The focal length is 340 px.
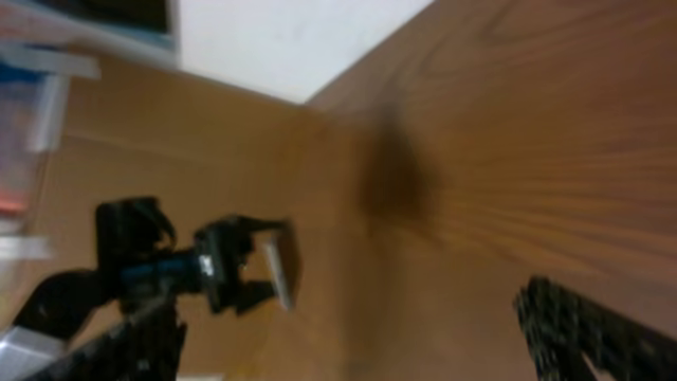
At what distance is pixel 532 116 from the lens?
1.019ft

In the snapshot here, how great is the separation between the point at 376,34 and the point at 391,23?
4.2cm

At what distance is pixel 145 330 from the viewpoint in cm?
7.8

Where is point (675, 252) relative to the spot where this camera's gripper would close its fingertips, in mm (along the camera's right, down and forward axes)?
(206, 4, 112)

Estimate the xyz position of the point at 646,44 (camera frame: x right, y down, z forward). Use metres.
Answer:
(0.218, -0.101, 0.238)

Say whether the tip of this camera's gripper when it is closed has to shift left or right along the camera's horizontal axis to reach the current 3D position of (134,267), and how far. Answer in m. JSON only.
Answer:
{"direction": "left", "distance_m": 0.231}

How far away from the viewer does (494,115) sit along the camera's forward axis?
0.350 meters

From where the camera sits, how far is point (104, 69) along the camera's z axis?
81.4 cm

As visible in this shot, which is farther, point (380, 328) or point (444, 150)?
point (380, 328)

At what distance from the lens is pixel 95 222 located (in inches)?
15.52

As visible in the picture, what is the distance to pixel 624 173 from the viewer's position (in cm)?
23.7

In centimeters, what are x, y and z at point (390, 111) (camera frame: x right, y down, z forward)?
(8.7, -12.1, 54.0)

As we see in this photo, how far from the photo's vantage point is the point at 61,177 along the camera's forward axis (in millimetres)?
792

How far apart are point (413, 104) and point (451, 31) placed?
103mm

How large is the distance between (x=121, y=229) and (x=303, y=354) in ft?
1.501

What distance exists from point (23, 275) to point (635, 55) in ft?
3.594

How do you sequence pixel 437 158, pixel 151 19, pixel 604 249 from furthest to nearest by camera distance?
1. pixel 151 19
2. pixel 437 158
3. pixel 604 249

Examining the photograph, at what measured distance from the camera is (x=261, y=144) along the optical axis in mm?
978

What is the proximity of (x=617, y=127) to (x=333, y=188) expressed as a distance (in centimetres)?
49.7

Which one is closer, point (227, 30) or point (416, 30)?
point (416, 30)

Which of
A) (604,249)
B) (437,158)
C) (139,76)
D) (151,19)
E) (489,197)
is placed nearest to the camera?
(604,249)

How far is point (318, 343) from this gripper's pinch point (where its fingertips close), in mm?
601

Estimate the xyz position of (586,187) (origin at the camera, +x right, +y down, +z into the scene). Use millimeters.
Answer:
(191, -1, 258)

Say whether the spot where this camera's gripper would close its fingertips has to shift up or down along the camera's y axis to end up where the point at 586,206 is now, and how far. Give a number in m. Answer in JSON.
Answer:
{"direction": "up", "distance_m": 0.021}

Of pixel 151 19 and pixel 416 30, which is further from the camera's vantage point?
pixel 151 19

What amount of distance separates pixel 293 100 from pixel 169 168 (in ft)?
1.263

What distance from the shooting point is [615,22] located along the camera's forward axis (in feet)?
0.850
